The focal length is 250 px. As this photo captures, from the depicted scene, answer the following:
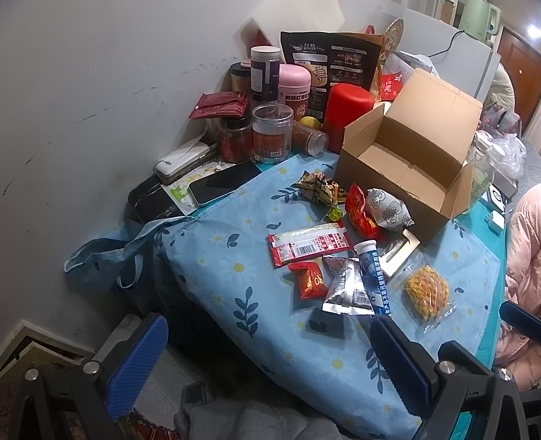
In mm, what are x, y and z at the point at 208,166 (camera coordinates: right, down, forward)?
(-134, -119, 517)

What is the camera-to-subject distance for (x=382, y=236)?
0.394m

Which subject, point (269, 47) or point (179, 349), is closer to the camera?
point (269, 47)

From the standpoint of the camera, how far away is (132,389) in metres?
0.063

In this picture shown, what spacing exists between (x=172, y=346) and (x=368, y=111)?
0.761 metres

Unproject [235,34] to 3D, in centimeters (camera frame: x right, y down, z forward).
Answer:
(-7.8, -43.6, 44.8)

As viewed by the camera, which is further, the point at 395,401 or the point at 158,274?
the point at 158,274

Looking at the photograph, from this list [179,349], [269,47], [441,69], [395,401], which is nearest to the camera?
[395,401]

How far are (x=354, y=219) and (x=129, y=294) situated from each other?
1.999ft

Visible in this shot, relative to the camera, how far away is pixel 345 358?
28.2cm

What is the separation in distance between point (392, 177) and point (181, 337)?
712 millimetres

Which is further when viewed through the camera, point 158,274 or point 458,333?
point 158,274

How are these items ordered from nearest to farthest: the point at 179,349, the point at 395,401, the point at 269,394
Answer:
the point at 395,401, the point at 269,394, the point at 179,349

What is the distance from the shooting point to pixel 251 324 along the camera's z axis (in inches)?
12.17

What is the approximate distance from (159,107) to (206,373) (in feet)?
2.052

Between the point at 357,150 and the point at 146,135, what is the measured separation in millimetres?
460

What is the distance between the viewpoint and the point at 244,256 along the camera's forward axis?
376 mm

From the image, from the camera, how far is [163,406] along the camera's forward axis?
0.415 meters

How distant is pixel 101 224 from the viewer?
1.532 ft

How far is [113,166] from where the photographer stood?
42.6 cm

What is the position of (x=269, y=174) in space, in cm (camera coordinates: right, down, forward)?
(-0.1, -9.2, 49.1)

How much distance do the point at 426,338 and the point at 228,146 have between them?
0.518 meters

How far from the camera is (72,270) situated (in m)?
0.420
